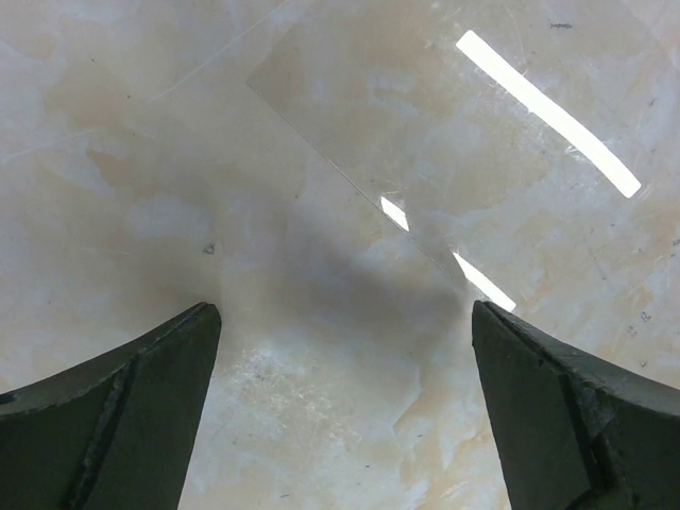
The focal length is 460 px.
Camera distance of point <226, 402>? Roughly is fine. Reply in plain English. The depth of point <226, 402> is 16 cm.
How far is point <490, 406> away from point <96, 224>? Roughly is fine. Reply in plain English. Point <490, 406> and point <96, 224> sit about 13 cm from each other.
what is distance of point <137, 235> to the camera
Roughly is fine. Reply in plain English. In camera coordinates, point <137, 235> has a depth of 15 cm.
How far back from the lens is point <96, 224>? Roughly is fine. Reply in plain English. Point <96, 224> has a depth from the camera of 15 cm.
quick q: point <242, 422> under 30 cm from the cam? Yes.
Based on this photo, what's the distance between point <242, 422> and point <17, 103>? Roughly is fine. Reply in plain English. Point <17, 103> lies at a distance from point <242, 422> of about 13 cm.
Say the depth of point <405, 381>. Roughly is fine. Reply in plain English. The camera depth at point <405, 381> is 17 cm.
